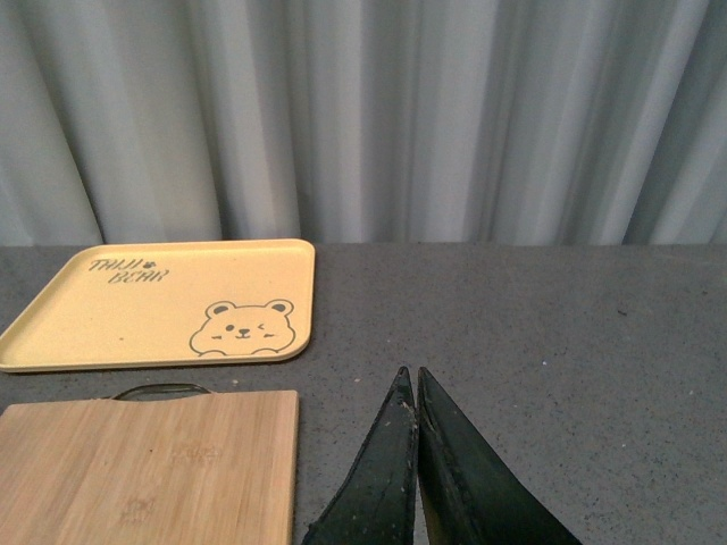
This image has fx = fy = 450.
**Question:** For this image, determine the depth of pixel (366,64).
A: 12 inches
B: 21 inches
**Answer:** B

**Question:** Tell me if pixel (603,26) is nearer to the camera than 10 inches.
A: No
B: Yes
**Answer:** A

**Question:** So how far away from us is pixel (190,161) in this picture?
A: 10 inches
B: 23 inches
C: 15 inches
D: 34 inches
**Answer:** B

